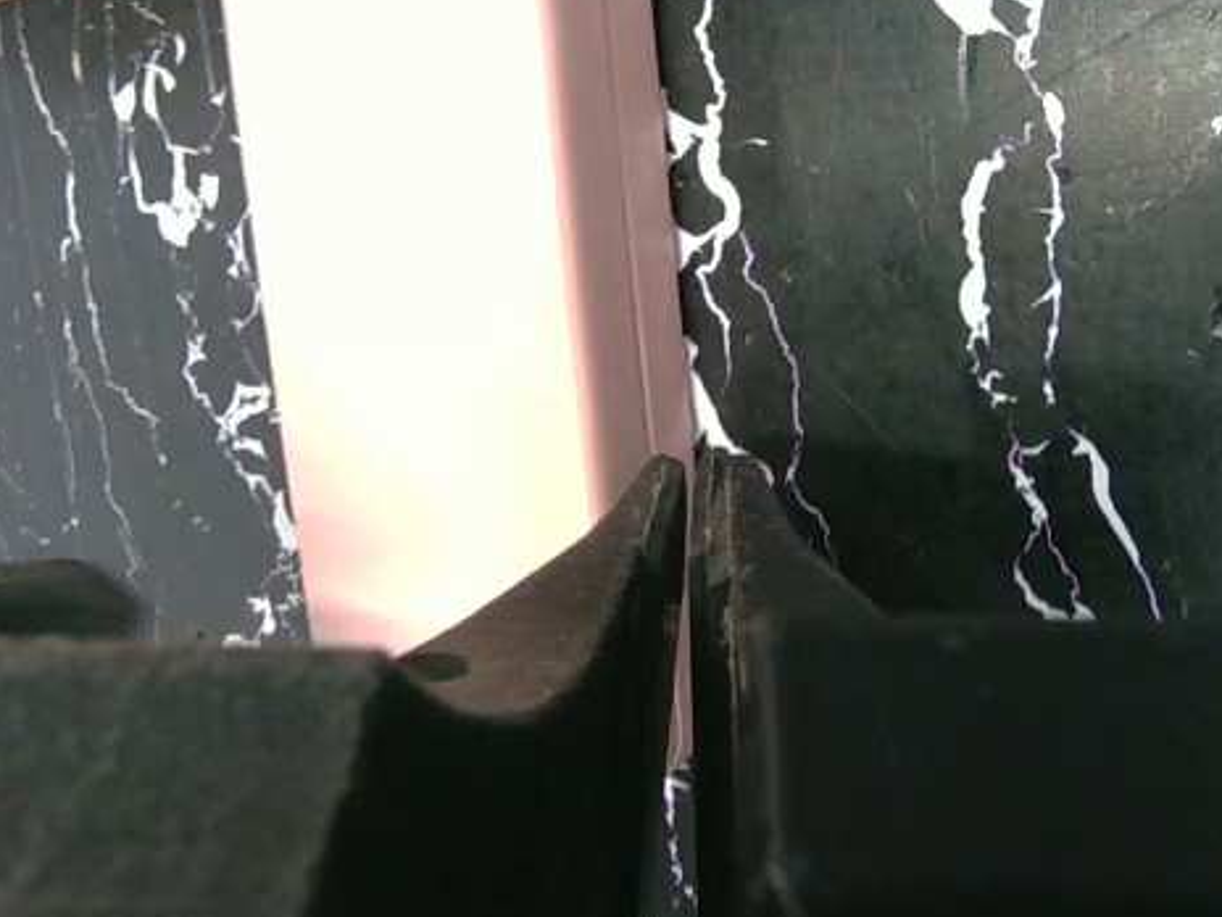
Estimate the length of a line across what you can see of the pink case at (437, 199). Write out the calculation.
Actual span ≈ 7.0 cm
Edge pixels: (254, 221), (665, 173)
Span in the image = sqrt((665 - 254)^2 + (221 - 173)^2) = 414 px
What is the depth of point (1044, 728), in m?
0.03
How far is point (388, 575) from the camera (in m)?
0.17
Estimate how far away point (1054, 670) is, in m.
0.03
